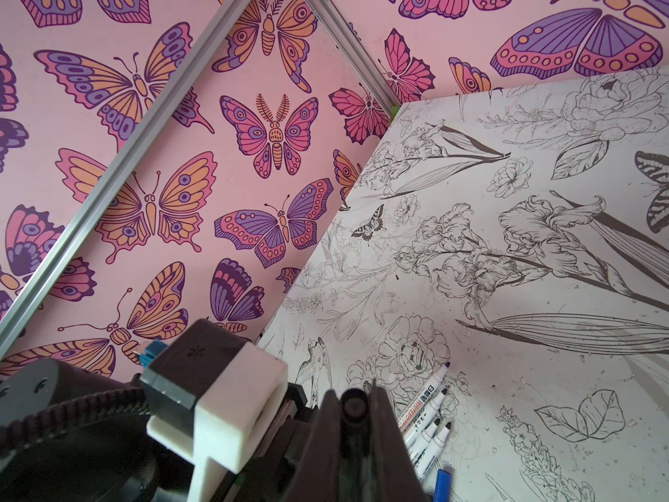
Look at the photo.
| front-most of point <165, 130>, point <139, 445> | Point <139, 445> |
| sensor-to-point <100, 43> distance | 478 mm |
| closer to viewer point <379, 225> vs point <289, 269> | Point <379, 225> |
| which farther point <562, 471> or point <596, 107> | Point <596, 107> |
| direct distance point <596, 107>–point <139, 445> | 559 mm |
